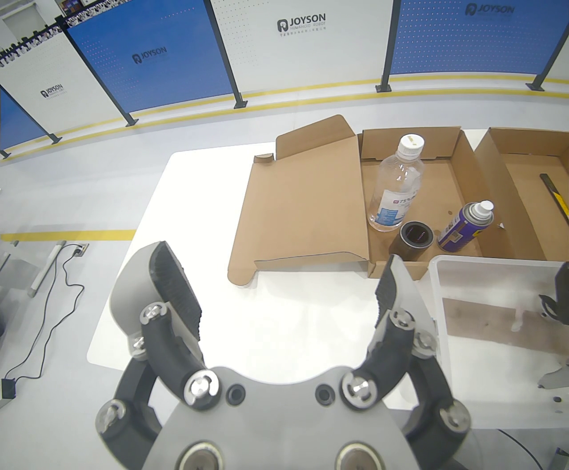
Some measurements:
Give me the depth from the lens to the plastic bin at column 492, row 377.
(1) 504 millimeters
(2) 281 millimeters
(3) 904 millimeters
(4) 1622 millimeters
2
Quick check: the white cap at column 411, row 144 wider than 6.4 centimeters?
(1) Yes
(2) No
2
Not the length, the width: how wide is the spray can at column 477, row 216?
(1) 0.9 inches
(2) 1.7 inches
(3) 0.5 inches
2
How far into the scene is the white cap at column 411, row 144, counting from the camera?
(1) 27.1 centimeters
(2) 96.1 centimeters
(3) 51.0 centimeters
1
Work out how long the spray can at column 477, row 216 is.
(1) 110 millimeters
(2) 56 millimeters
1
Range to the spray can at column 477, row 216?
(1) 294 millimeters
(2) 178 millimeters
1
